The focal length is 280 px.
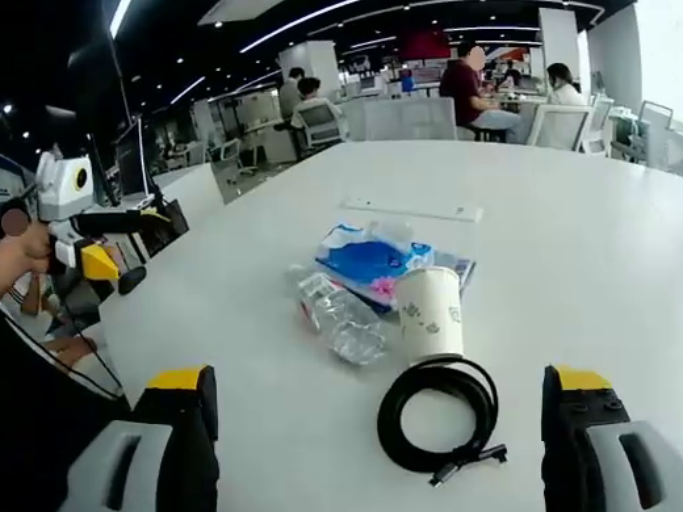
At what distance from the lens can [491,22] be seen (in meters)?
3.267

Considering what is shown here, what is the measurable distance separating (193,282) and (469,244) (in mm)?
515

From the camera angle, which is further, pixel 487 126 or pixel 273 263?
pixel 487 126

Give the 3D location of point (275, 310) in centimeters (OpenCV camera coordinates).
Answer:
(-9.6, 7.8, 38.8)

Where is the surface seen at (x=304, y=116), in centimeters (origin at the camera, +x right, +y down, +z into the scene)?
(-45.5, -157.4, 285.0)

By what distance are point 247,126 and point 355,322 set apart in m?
5.716

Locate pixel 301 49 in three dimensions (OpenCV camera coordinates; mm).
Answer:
(-894, -3979, 4261)

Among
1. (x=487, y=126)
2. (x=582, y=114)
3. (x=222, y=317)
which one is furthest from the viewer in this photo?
(x=487, y=126)

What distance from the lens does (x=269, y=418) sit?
9.74 inches

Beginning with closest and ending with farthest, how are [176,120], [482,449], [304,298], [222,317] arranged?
[482,449] → [304,298] → [222,317] → [176,120]

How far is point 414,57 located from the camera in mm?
2535

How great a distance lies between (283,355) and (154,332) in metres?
0.275

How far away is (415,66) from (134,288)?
3420 mm

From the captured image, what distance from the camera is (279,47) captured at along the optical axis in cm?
440.9

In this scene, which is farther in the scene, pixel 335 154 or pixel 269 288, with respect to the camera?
pixel 335 154

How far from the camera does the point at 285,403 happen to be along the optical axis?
25.9 centimetres

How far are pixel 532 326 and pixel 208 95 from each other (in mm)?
6587

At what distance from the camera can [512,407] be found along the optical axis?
0.191 meters

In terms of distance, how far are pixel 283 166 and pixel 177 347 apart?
13.314ft

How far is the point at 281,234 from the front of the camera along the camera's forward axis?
582 millimetres

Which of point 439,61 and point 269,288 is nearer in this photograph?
point 269,288

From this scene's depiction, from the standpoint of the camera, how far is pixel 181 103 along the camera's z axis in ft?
14.971

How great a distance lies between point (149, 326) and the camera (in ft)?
1.361
